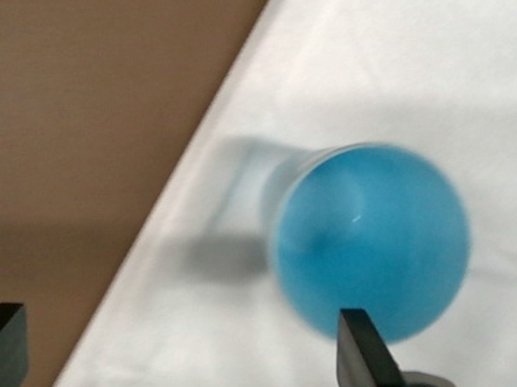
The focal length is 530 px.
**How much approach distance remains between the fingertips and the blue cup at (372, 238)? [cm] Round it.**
Roughly 10 cm.

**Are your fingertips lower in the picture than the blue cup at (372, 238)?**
Yes.

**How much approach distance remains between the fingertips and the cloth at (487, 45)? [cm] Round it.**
Roughly 13 cm.

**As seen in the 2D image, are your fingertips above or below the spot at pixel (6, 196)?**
Below.

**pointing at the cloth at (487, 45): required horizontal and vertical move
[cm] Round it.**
16 cm to the right, 10 cm up.

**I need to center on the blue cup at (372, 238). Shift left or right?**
Right.

